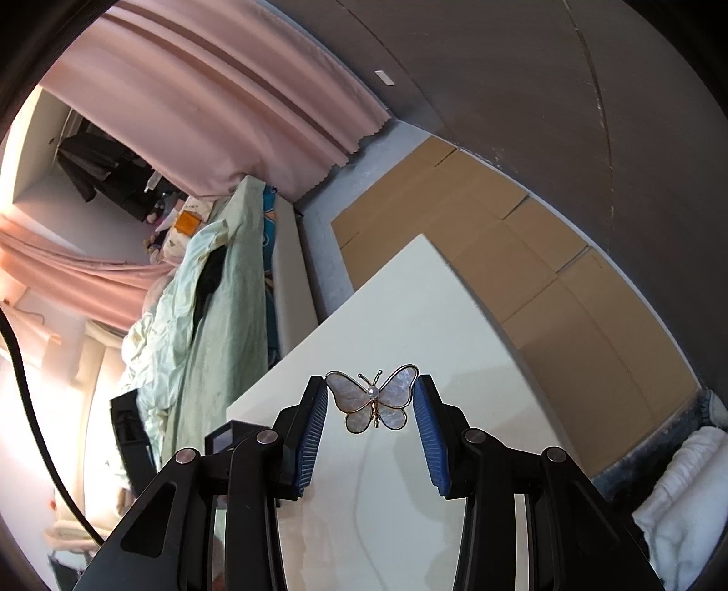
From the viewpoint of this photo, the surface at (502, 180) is 0.752 meters away.
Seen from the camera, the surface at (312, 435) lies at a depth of 0.087 meters.
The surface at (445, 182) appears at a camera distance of 0.917 meters.
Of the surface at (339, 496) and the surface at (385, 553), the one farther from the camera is the surface at (339, 496).
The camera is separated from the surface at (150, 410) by 0.727 meters.
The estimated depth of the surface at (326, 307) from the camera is 1.083 meters.
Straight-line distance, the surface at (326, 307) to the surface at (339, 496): 0.887 meters.
